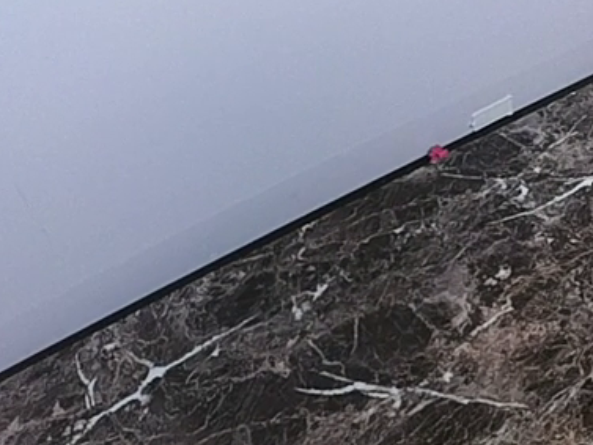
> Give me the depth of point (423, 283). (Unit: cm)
44.5 cm
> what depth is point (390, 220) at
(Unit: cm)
51.2 cm
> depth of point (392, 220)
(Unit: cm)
51.1 cm
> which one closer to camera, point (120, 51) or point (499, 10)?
point (120, 51)
